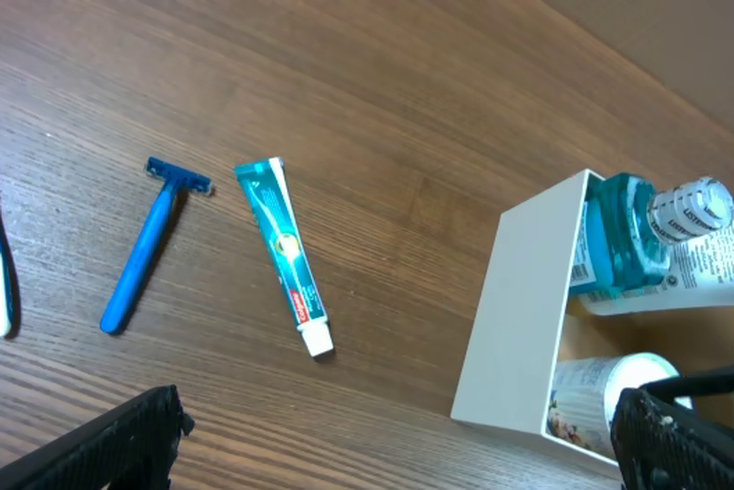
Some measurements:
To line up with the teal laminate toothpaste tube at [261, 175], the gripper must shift left.
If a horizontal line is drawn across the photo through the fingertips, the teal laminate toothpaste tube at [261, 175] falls above it.
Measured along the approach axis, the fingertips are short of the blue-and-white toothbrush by 134mm.
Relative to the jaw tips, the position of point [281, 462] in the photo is lower.
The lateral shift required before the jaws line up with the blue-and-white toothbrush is 215mm to the left.
